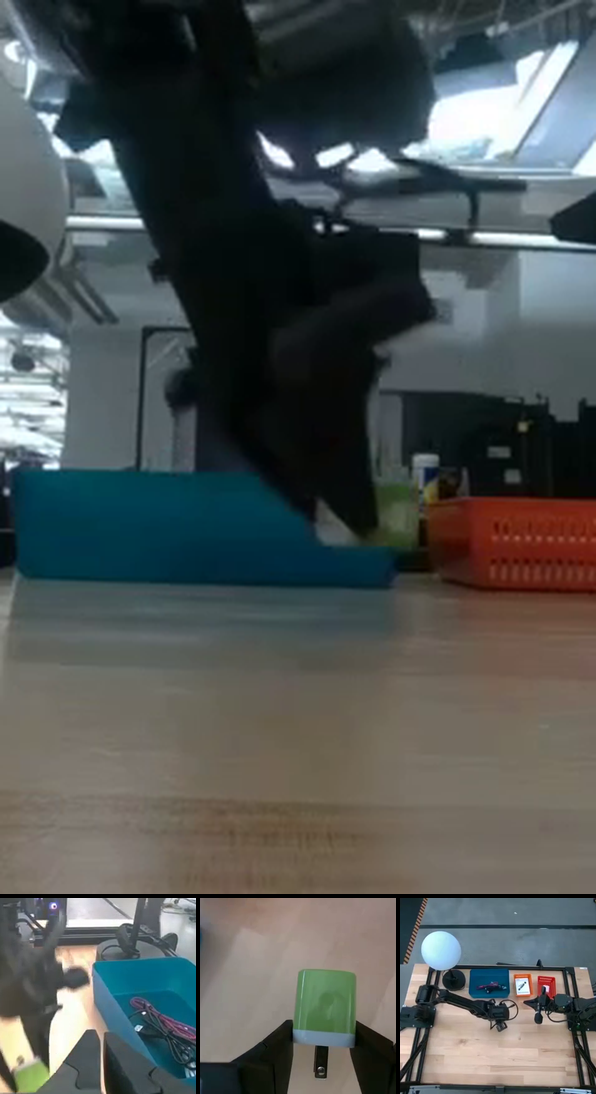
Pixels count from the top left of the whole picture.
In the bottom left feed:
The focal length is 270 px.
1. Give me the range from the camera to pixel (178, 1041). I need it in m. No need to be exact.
Roughly 0.36 m from the viewpoint.
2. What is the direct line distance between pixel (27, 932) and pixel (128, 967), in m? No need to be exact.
Around 0.28 m.
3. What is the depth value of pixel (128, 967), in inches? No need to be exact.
Close to 19 in.
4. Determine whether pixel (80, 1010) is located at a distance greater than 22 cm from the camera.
yes
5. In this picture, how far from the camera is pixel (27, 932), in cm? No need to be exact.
Close to 62 cm.
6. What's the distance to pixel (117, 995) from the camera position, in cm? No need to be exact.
Maybe 50 cm.
